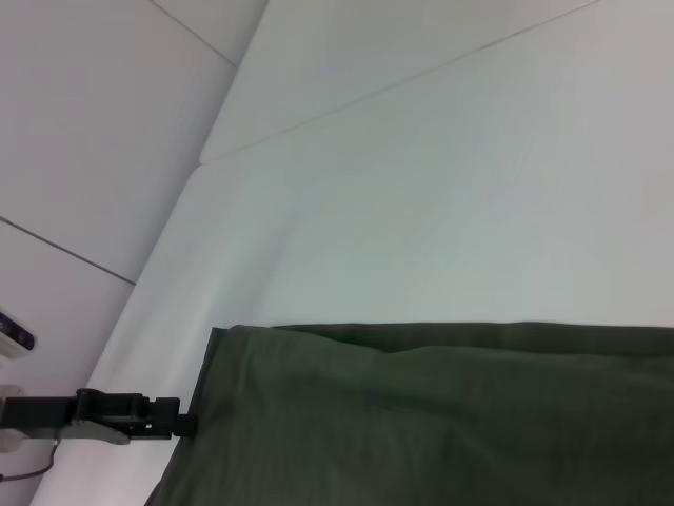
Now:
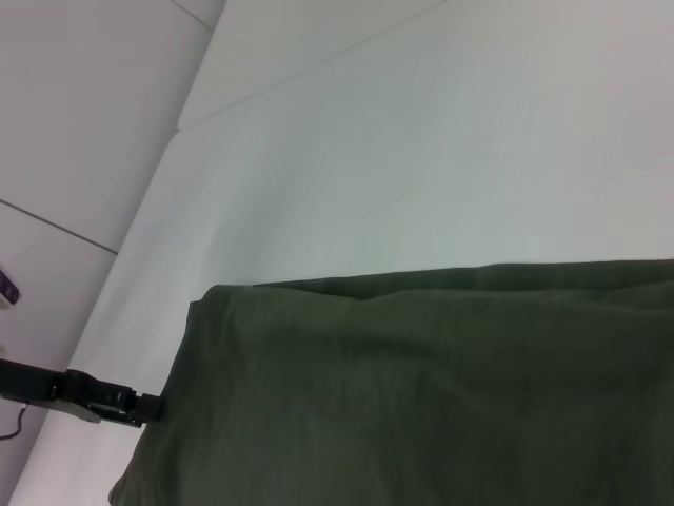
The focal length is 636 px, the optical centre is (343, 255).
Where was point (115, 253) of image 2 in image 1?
[132, 284]
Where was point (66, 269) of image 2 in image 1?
[83, 298]
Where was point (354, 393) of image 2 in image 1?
[377, 448]
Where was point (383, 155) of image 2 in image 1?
[409, 203]
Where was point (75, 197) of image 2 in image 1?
[95, 227]
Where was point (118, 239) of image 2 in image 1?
[136, 269]
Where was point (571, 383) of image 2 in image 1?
[606, 454]
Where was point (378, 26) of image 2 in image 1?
[405, 74]
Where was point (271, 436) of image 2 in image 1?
[289, 487]
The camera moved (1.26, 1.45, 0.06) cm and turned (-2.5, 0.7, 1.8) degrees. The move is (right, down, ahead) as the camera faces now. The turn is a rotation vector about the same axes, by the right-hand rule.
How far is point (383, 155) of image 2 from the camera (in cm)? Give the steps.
Match in image 1: (409, 203)
Lens distortion: small
With the camera's turn undone = (409, 203) rotated by (2.5, -0.7, -1.8) degrees = (399, 173)
Parallax in y = 173 - 155 = 18 px
Pixels from centre = 173 - 255 = -82 px
Depth = (focal length * move down - pixels from centre * move ahead) / parallax = (636 * 1.45 - (-82) * 0.06) / 18 = (922.2 - (-4.92)) / 18 = 927.12 / 18 = 51.5 cm
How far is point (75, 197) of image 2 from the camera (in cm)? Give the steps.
Match in image 1: (95, 227)
Lens distortion: small
With the camera's turn undone = (95, 227) rotated by (2.5, -0.7, -1.8) degrees = (84, 207)
Parallax in y = 207 - 197 = 10 px
Pixels from centre = 207 - 255 = -48 px
Depth = (focal length * move down - pixels from centre * move ahead) / parallax = (636 * 1.45 - (-48) * 0.06) / 10 = (922.2 - (-2.88)) / 10 = 925.08 / 10 = 92.5 cm
